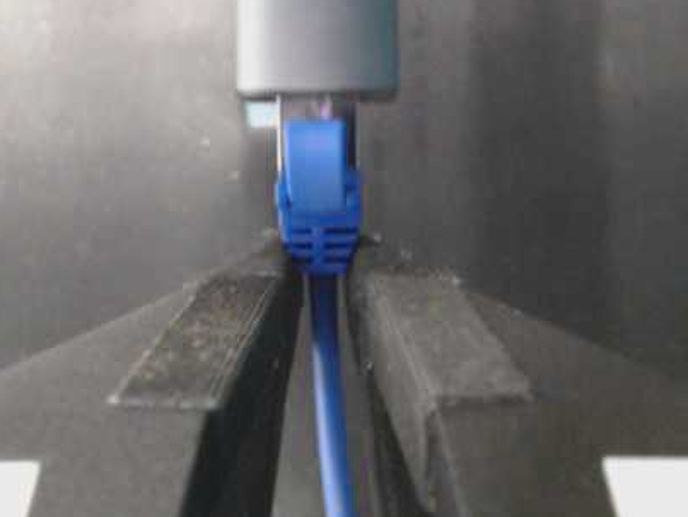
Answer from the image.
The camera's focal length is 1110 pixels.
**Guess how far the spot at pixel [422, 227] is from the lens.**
~24.3 centimeters.

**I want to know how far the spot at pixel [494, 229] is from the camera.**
~24.2 centimeters.

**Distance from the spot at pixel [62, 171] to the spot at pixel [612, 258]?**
~12.3 centimeters.

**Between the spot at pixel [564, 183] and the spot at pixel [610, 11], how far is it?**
~4.1 centimeters.

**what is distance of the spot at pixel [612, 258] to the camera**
~24.0 centimeters.

